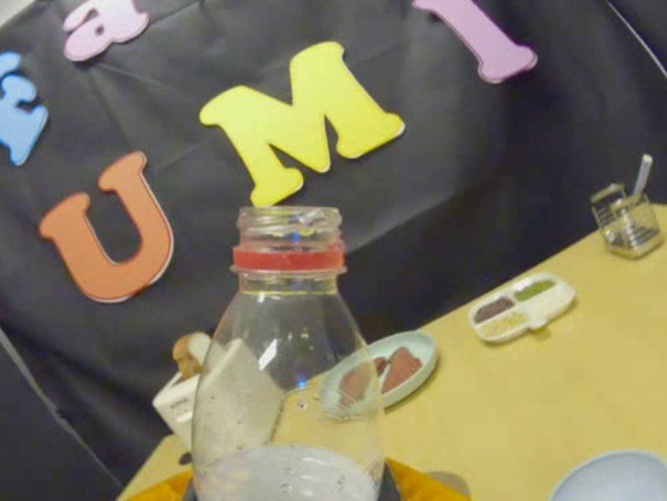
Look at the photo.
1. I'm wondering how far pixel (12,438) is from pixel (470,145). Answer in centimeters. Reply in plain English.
Straight line: 122.8 cm.
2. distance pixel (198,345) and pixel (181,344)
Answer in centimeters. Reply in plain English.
approx 2.6 cm
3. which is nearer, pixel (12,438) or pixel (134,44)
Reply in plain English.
Pixel (12,438), I think.
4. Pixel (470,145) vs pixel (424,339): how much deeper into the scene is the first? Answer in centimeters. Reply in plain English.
Estimated 17.6 cm.
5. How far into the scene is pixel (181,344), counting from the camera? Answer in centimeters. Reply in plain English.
Roughly 65.1 cm.
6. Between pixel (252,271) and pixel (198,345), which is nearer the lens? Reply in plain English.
Pixel (252,271) is in front.
